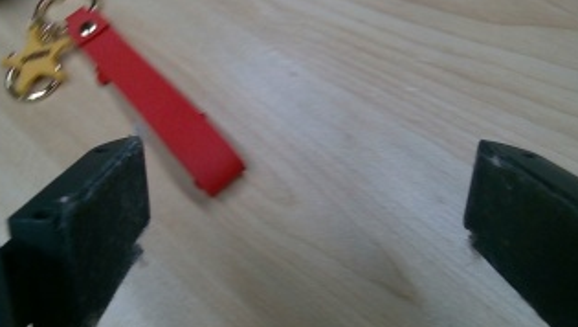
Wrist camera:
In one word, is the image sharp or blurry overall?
Blurry
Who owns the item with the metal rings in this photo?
Can't tell from the photo
Find out if the red strap @ (155, 105) is farther than 60 mm from the camera
Answer yes or no.
Yes.
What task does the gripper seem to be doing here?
Reaching to pick up a keychain
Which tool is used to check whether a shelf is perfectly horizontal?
A spirit level
For this image, determine the depth of the gold star charm @ (35, 63). Report lengths in mm. Tell me briefly.
Somewhere near 159 mm.
